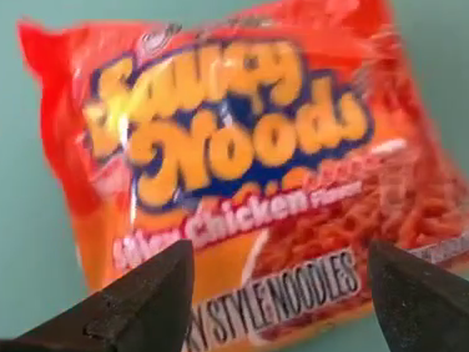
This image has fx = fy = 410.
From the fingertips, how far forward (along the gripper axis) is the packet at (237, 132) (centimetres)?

approx. 1.7 cm

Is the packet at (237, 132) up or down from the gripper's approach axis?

up

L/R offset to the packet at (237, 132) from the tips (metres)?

0.012 m left

